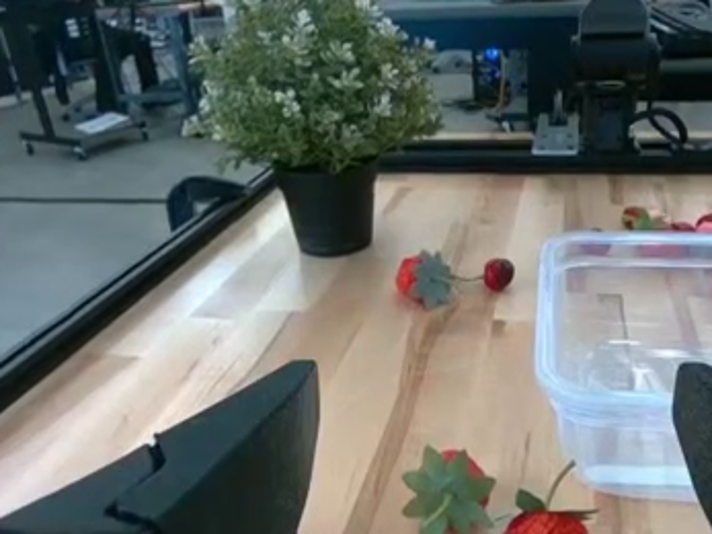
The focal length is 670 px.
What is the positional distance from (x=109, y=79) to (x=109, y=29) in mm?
250

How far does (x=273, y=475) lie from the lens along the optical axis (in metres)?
0.085

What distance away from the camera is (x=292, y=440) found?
9.1 centimetres

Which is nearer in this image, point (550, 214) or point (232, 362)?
point (232, 362)

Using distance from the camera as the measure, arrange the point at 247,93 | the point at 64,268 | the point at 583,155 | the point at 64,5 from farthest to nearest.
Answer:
the point at 64,5
the point at 64,268
the point at 583,155
the point at 247,93

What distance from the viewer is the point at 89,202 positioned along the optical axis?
3.013m

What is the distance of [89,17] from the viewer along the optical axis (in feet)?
11.651

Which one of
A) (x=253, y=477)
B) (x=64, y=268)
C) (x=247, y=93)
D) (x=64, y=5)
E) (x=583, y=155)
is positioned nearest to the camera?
(x=253, y=477)

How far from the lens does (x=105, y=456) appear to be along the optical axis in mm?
364

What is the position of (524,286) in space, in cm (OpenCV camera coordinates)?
(12.3, 1.4, 47.2)

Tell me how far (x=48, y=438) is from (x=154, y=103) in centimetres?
387.0

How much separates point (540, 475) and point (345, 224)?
0.280 metres

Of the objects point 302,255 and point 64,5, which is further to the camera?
point 64,5

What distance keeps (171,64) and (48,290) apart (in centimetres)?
206.6

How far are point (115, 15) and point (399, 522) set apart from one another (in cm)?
385.9

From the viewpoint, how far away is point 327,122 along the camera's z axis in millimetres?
475

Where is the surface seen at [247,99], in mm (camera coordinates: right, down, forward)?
(-74, -117, 480)

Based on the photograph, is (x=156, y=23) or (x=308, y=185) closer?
(x=308, y=185)

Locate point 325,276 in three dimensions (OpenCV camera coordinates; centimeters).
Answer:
(-2.2, 0.7, 51.9)

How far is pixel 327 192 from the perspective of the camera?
1.693 ft

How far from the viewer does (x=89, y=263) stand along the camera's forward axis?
243.9 centimetres

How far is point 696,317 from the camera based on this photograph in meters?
0.385

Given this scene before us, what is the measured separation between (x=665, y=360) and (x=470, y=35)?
68.0cm
